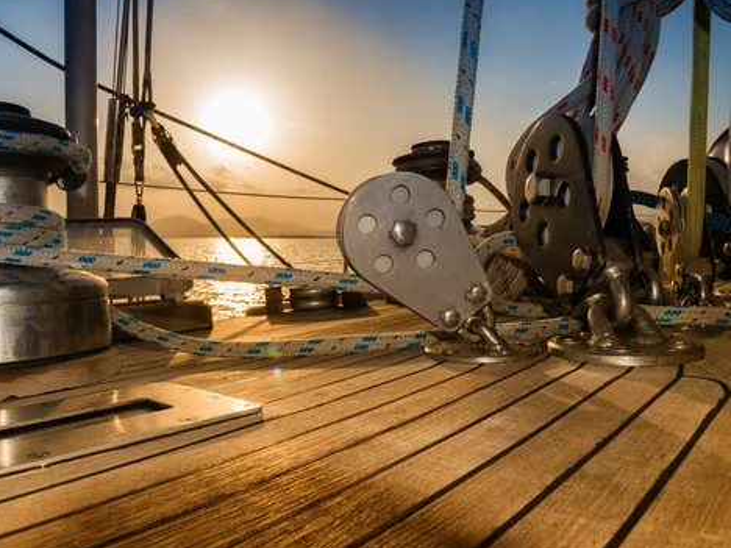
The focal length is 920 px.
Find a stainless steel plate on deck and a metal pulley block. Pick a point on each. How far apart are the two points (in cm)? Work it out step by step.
Stainless steel plate on deck: at (627, 352), depth ≈ 73.3 cm
Metal pulley block: at (422, 261), depth ≈ 72.8 cm
Gap across the image ≈ 17.9 cm
Depth gap = 73.3 − 72.8 = 0.5 cm
Straight-line distance = √(gap across the image² + depth gap²) = √(17.9² + 0.5²) = 17.9 cm
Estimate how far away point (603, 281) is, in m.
0.752
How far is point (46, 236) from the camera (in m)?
0.778
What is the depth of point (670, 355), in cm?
72.7
